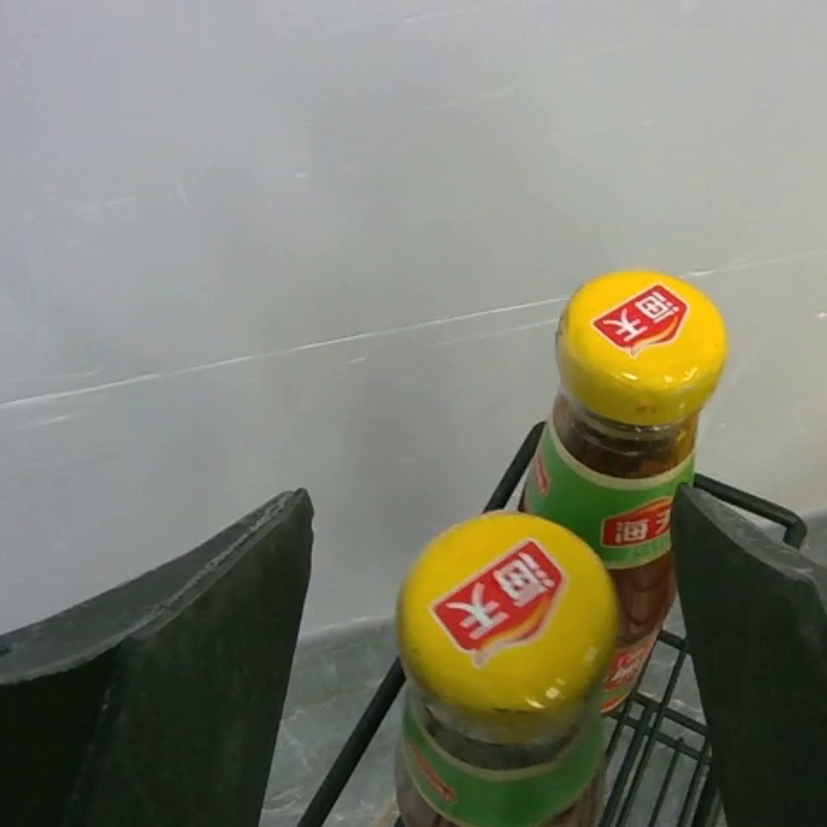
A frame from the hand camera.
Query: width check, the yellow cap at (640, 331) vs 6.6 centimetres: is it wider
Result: No.
